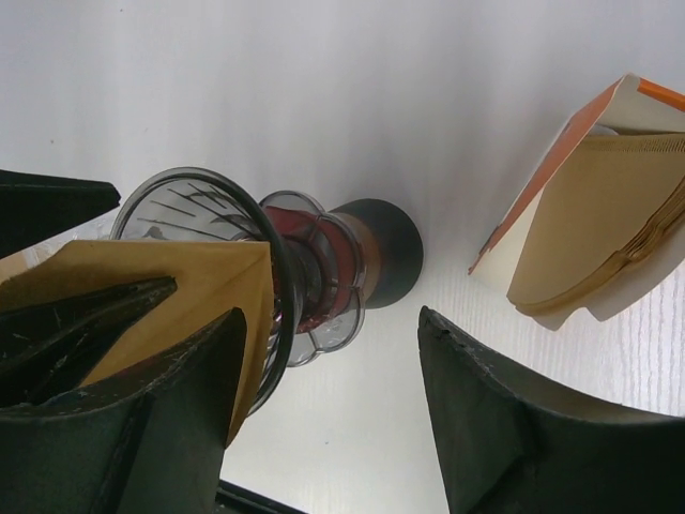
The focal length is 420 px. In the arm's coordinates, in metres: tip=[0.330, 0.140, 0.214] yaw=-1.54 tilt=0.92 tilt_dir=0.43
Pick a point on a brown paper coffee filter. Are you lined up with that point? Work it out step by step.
Brown paper coffee filter: pixel (219, 277)
Going straight down, the gripper lands at: (451, 275)
Gap right in the picture ≈ -0.030 m
Gap up in the picture ≈ 0.015 m
Picture right, in the arm's axes = (cos(yaw), sin(yaw)) = (cos(-1.54), sin(-1.54)) = (0.031, -1.000)
Picture up, in the arm's axes = (-sin(yaw), cos(yaw)) = (1.000, 0.031)
Move = gap right * picture right + gap up * picture up = -0.030 * (0.031, -1.000) + 0.015 * (1.000, 0.031) = (0.014, 0.030) m
Target = tip + move = (0.330, 0.140) + (0.014, 0.030) = (0.344, 0.170) m
Distance to move = sqrt(0.014^2 + 0.030^2) = 0.033 m
Lined up (within 0.02 m)? 0.033 >= 0.02, so no
